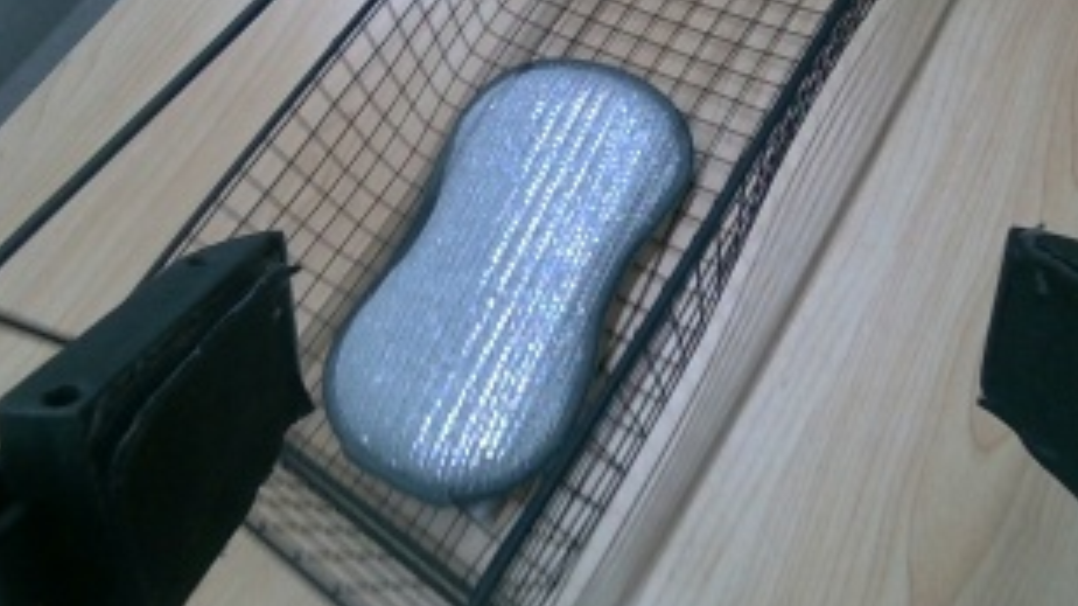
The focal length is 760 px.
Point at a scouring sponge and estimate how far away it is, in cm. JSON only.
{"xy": [516, 278], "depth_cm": 26.7}
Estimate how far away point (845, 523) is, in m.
0.227
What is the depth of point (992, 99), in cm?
27.7
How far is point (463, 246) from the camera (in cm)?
27.7
